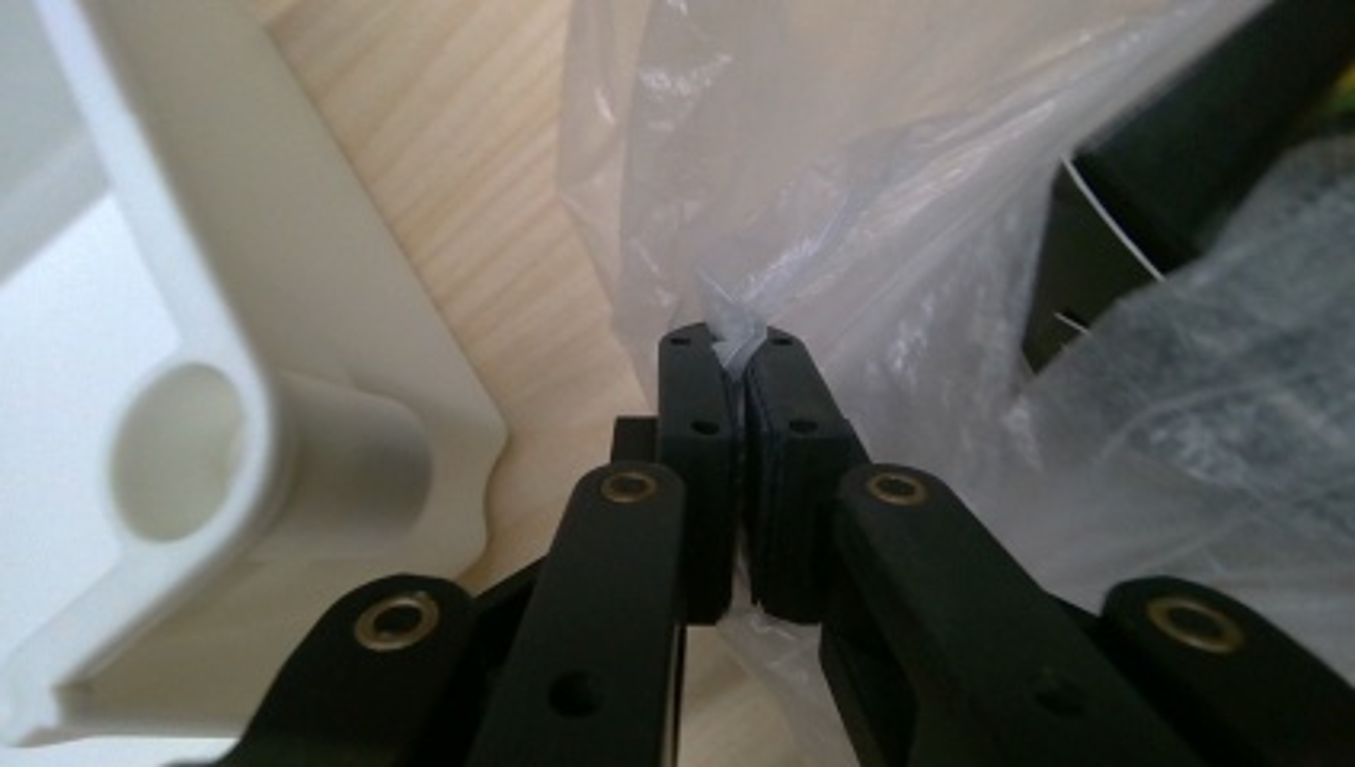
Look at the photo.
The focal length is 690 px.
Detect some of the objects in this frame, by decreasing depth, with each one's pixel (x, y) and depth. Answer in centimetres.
- white plastic bin: [231, 404], 6.3 cm
- black object: [937, 647], 6.2 cm

